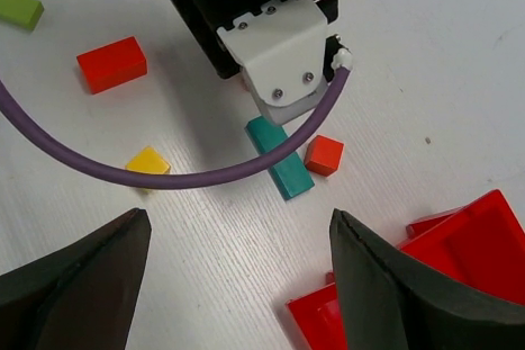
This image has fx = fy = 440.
Would lining up on the orange cube mean heading right? Return JSON.

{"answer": true}

Does the red bin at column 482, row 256 sit on the left-hand side of the gripper in this picture? Return JSON.

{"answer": false}

How far from the camera would you say the red bin is? Report lengths in inches. Return JSON.

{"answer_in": 14.2}

Are the gripper fingertips closer than 26 inches to the green bar? Return JSON.

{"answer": true}

How far should the hand move laterally to line up with the red block? Report lengths in inches. Return JSON. Use signs: + is right.

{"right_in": -4.4}

